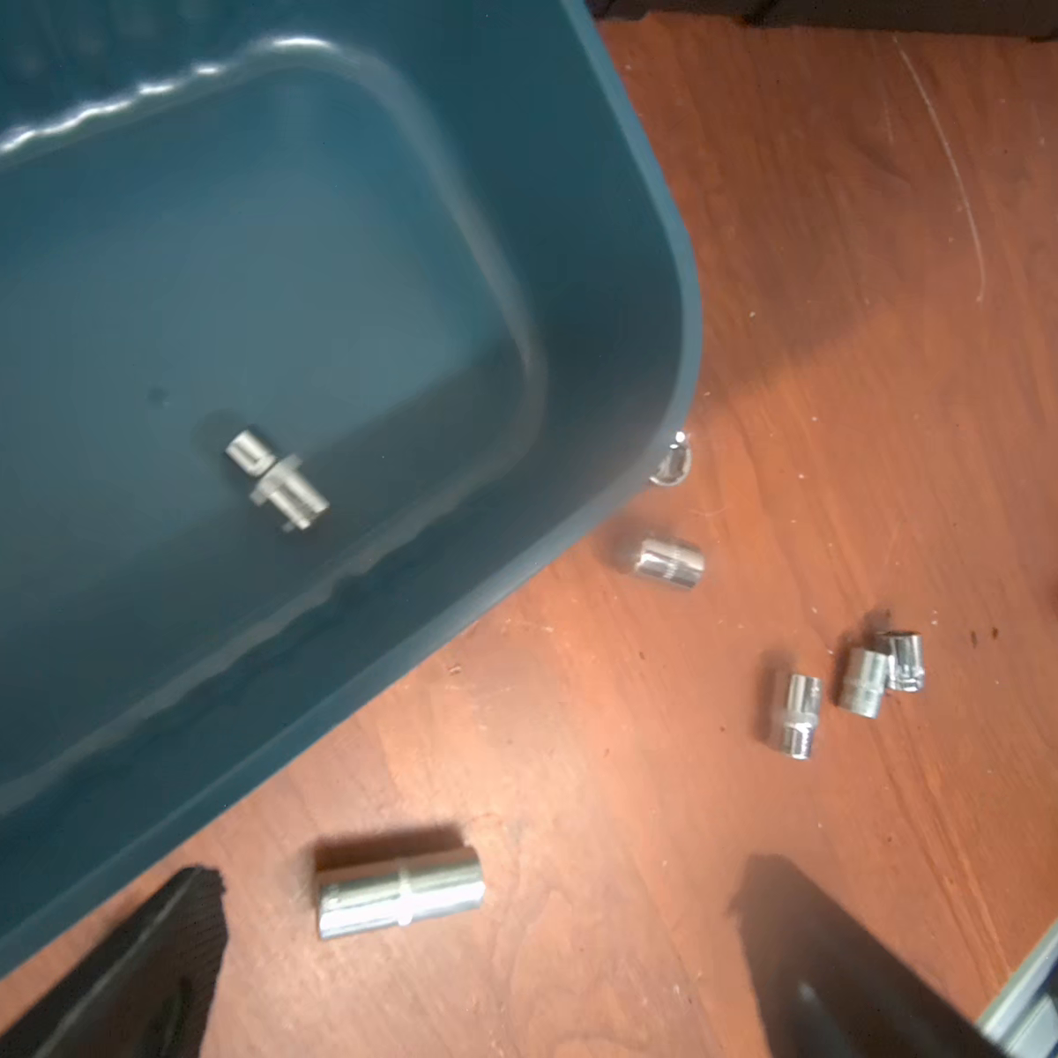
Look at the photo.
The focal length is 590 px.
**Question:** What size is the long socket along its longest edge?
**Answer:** About 1.9 inches.

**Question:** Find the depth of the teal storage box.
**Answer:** About 6.0 inches.

